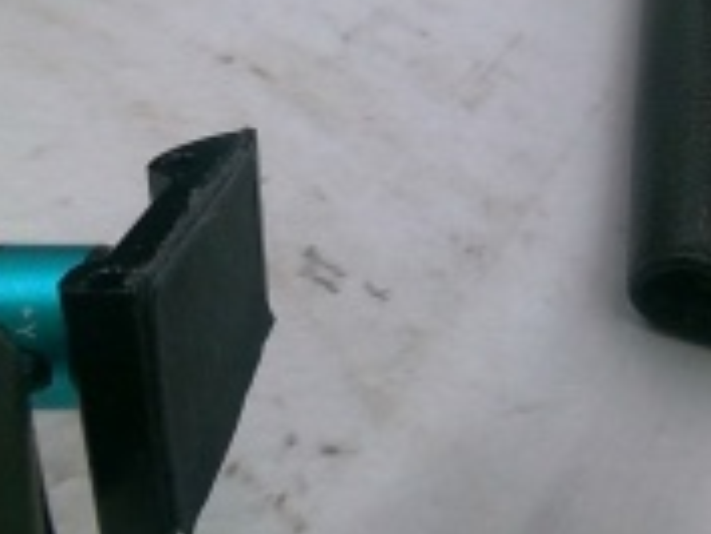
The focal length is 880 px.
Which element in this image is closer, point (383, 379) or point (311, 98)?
point (383, 379)

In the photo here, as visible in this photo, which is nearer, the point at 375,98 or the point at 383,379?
the point at 383,379

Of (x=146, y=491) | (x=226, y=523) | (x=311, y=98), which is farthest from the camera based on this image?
(x=311, y=98)

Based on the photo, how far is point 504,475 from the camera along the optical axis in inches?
5.08

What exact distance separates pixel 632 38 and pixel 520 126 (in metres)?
0.044

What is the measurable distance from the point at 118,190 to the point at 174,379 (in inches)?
3.13

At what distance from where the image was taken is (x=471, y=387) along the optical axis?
0.137 meters

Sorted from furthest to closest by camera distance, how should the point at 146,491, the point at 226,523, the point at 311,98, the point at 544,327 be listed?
1. the point at 311,98
2. the point at 544,327
3. the point at 226,523
4. the point at 146,491

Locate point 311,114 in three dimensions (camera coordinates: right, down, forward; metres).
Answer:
(-0.008, -0.029, 0.165)

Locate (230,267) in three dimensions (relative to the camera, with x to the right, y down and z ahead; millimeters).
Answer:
(-13, 0, 93)

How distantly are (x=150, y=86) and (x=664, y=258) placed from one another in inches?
3.84

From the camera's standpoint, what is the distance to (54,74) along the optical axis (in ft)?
0.536

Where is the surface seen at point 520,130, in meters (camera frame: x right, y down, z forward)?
(0.033, -0.027, 0.169)

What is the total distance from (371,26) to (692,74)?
0.067 metres

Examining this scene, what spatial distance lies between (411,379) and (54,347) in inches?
2.63

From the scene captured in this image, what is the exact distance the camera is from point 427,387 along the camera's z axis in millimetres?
136

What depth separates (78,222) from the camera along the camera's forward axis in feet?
0.478

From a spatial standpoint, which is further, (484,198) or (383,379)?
(484,198)

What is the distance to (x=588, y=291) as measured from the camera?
5.88 inches

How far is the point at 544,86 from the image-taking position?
0.178 metres

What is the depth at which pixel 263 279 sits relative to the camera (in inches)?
4.08

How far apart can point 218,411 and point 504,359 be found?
6.2 centimetres

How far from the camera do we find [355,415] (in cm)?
13.2
